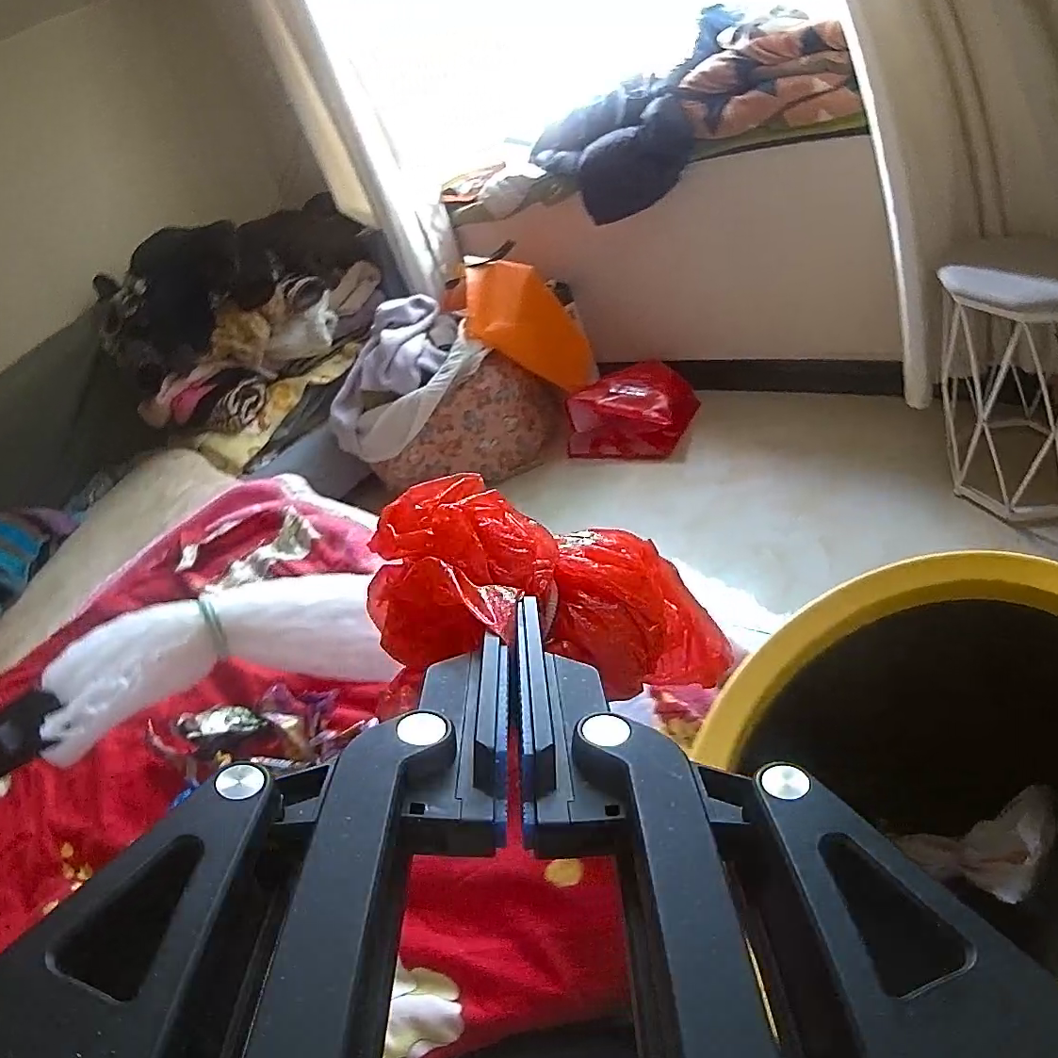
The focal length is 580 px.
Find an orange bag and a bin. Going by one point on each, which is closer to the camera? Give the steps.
Orange bag: pixel (525, 325), depth ~ 151.0 cm
Bin: pixel (939, 572), depth ~ 25.3 cm
Depths: 25.3 < 151.0
Answer: bin
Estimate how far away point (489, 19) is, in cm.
157.6
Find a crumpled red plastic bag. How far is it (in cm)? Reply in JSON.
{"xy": [506, 579], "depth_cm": 13.6}
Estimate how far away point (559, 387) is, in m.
1.620
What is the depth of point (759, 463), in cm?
125.4
